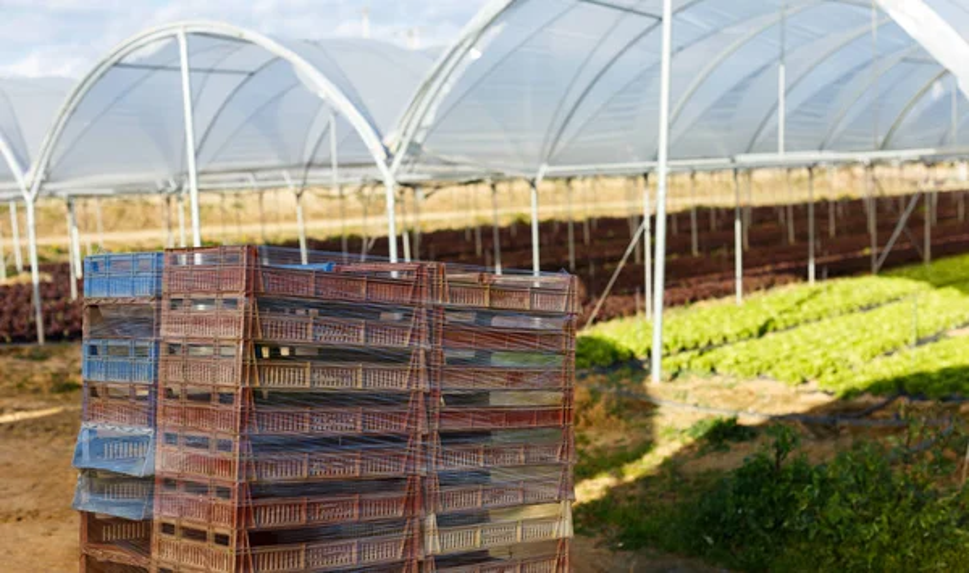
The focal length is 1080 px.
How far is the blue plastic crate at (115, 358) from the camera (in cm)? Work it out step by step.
Opposite edges: (82, 359), (157, 362)
Actual size ≈ 37.6 cm
Apparent size = √((157 - 82)² + (362 - 359)²) = 75 px
Distance = focal length × actual size / apparent size = 1080 × 37.6 / 75 = 541.4 cm
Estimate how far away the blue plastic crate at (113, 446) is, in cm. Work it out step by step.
Opposite edges: (75, 446), (154, 454)
Actual size ≈ 39.3 cm
Apparent size = √((154 - 75)² + (454 - 446)²) = 79 px
Distance = focal length × actual size / apparent size = 1080 × 39.3 / 79 = 537.3 cm
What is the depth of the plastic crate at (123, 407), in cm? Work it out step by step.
Opposite edges: (82, 401), (156, 406)
Actual size ≈ 36.9 cm
Apparent size = √((156 - 82)² + (406 - 401)²) = 74 px
Distance = focal length × actual size / apparent size = 1080 × 36.9 / 74 = 538.5 cm
